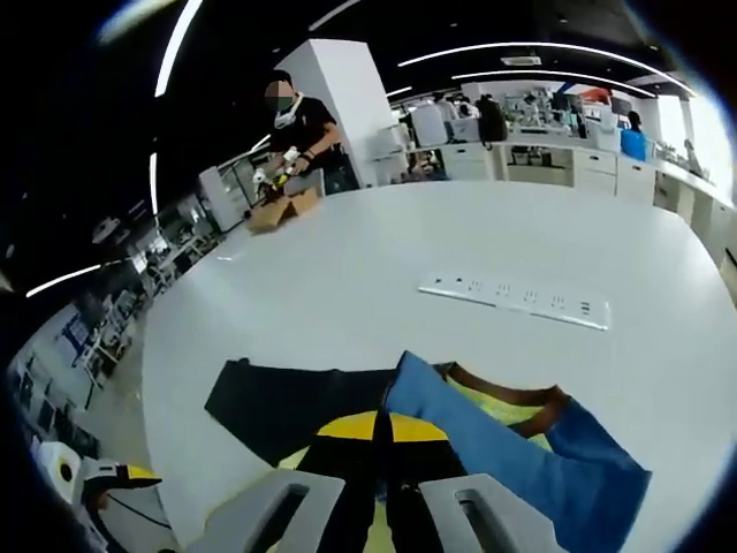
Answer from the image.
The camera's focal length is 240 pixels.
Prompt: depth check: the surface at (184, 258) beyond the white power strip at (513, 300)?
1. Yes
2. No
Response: 1. Yes

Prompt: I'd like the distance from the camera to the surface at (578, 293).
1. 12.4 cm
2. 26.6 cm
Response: 2. 26.6 cm

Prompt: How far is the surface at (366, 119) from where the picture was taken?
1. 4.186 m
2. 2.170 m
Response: 2. 2.170 m

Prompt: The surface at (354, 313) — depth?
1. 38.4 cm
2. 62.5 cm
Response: 1. 38.4 cm

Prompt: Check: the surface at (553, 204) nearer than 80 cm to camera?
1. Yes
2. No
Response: 1. Yes

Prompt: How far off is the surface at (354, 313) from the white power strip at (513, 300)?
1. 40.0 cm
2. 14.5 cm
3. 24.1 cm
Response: 3. 24.1 cm

